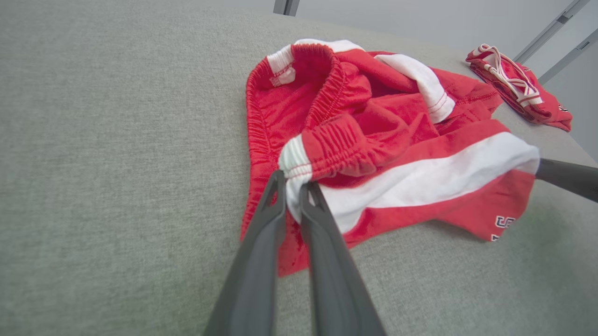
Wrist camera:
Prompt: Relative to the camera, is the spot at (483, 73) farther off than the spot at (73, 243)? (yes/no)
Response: Yes

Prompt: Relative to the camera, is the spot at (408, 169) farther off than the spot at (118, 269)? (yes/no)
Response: Yes

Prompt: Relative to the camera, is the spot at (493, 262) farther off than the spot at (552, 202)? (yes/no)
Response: No

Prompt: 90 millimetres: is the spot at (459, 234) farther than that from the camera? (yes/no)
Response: Yes

